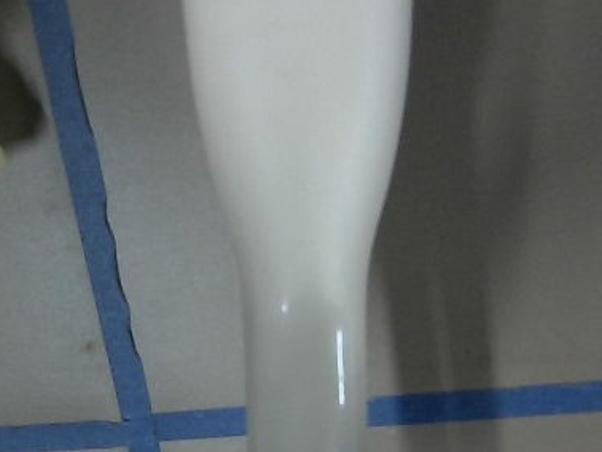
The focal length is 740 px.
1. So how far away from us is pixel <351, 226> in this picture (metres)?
0.131 m.
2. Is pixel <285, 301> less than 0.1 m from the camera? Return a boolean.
False
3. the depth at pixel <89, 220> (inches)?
7.9 in.
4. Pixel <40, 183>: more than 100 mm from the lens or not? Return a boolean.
True
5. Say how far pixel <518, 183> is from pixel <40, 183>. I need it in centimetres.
12.7 cm.
